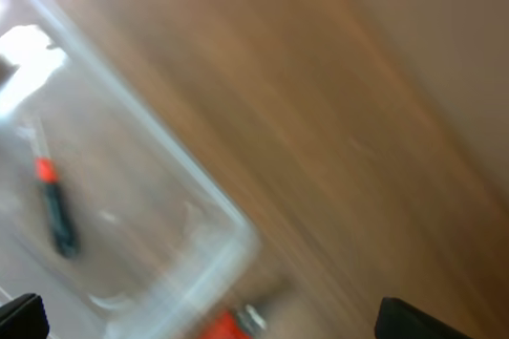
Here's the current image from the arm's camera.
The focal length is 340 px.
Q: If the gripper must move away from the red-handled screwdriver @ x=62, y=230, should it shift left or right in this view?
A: right
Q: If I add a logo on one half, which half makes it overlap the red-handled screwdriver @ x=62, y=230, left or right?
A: left
